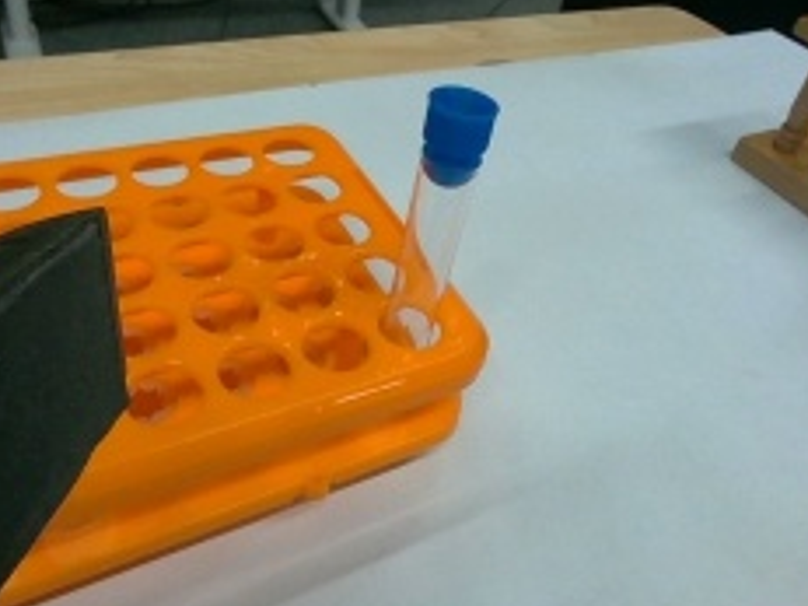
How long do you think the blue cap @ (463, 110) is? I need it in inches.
0.9 inches

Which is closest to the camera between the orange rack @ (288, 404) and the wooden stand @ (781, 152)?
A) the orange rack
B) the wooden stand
A

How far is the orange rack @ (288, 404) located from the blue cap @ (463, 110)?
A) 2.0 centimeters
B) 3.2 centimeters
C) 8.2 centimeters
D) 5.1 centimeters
C

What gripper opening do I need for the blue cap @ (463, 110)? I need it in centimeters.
1.4 centimeters

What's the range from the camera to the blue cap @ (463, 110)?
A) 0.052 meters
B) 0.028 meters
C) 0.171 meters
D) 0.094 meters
C

